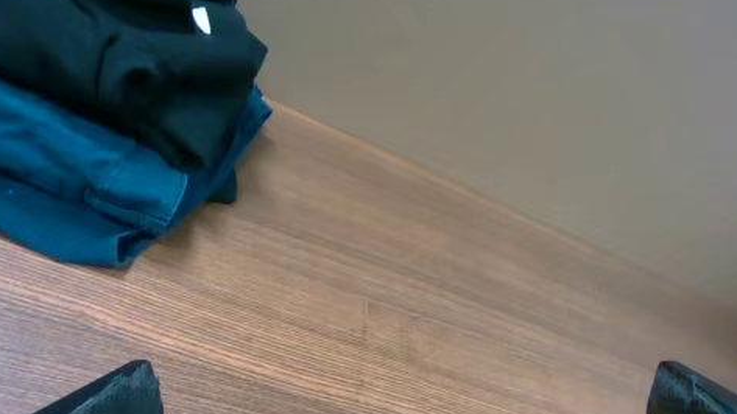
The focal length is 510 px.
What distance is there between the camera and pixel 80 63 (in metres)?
0.297

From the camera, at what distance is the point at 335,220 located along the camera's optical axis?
17.95 inches

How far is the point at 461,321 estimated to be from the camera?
41.8 centimetres

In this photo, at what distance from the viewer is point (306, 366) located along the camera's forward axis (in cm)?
31.3

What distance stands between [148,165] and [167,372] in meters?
0.126

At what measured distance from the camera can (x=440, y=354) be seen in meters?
0.375

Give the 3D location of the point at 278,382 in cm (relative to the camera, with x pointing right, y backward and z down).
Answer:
(-5.1, -29.5, 10.1)

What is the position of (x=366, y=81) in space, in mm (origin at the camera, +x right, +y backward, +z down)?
(-1, -580, -143)

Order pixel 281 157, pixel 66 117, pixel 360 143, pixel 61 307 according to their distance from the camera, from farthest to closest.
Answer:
pixel 360 143 > pixel 281 157 > pixel 66 117 > pixel 61 307

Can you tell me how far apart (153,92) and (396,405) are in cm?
24.7

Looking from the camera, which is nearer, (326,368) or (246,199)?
(326,368)

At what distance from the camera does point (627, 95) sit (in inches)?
22.26

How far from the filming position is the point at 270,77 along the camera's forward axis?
1.922ft

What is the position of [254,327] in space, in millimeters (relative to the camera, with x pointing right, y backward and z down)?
(-70, -320, 75)

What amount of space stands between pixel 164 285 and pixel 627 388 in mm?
402

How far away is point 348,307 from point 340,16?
32.5 centimetres

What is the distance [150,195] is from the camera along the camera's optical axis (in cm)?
31.2

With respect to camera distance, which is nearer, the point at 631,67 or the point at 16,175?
the point at 16,175

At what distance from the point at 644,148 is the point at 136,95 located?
1.837ft

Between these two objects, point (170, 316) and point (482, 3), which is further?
point (482, 3)

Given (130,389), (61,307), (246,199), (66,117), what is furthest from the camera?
(246,199)

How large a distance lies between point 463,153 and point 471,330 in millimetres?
271

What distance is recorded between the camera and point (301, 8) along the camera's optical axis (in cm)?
54.1
